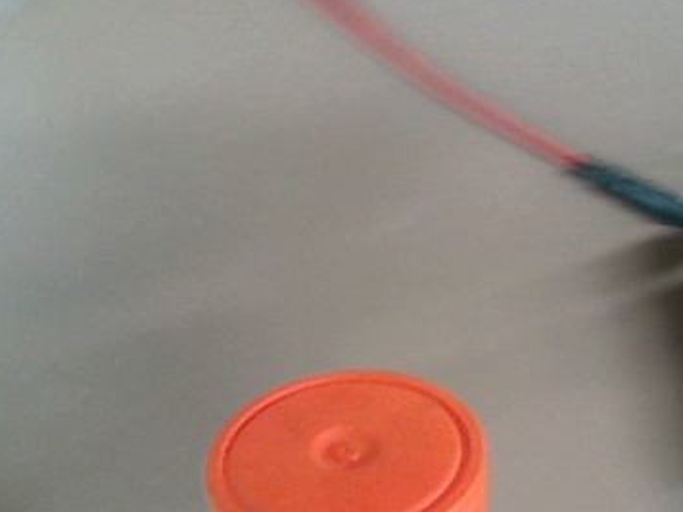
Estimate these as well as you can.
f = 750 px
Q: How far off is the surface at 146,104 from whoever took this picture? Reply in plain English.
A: In camera coordinates, the surface at 146,104 has a depth of 266 millimeters.
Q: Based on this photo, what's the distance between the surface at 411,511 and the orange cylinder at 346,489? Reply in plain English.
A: Between the surface at 411,511 and the orange cylinder at 346,489, the distance is 11 millimeters.
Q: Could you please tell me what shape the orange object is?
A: It is round, like a cylinder with a flat top.
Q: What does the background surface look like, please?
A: A plain greyish surface
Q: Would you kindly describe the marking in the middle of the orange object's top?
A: A small raised circular mark
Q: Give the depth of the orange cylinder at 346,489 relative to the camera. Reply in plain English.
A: The distance from the camera to the orange cylinder at 346,489 comes out to 111 millimeters.
